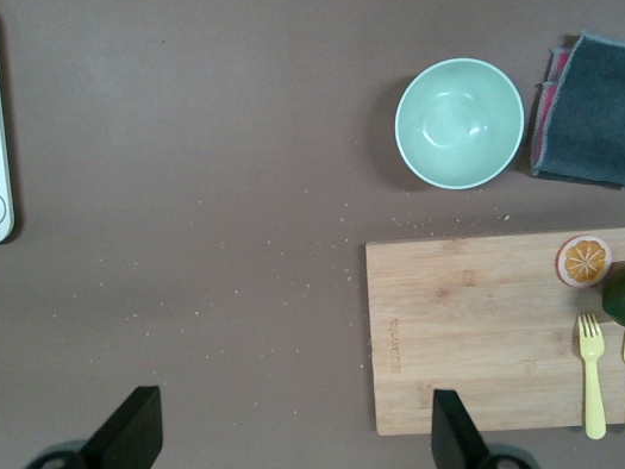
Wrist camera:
greater camera distance (the point at <585, 275>, the point at <323, 424>) - the point at <323, 424>
greater camera distance (the point at <147, 418>, the point at <420, 312>) - the point at <420, 312>
the point at <24, 251> camera range - 543 millimetres
the point at <270, 312> depth (from camera) - 537 millimetres
the point at <250, 336> distance to camera - 545 millimetres
range the point at <420, 312> to the point at <585, 275> - 180 millimetres
